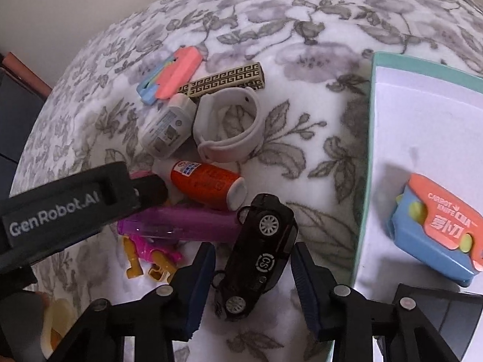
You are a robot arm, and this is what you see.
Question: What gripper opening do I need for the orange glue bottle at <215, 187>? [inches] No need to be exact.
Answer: The orange glue bottle at <215, 187> is roughly 1 in across.

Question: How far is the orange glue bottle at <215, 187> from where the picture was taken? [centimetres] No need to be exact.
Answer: The orange glue bottle at <215, 187> appears at a camera distance of 13 cm.

